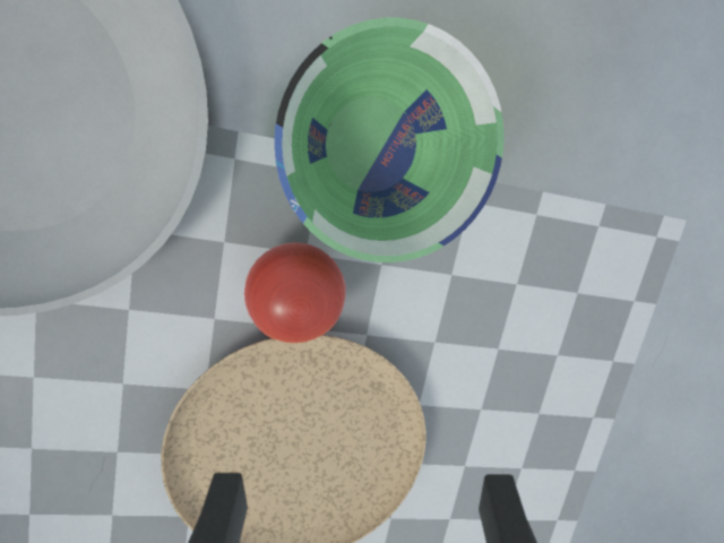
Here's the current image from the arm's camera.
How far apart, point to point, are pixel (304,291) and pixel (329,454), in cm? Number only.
15

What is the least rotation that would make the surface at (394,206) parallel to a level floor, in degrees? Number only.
59

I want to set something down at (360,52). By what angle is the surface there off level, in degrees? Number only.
64

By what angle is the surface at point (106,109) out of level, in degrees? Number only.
0

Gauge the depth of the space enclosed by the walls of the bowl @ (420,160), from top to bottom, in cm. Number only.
5

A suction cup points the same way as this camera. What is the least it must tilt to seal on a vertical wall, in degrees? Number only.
70

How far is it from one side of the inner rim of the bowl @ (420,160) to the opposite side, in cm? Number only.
11

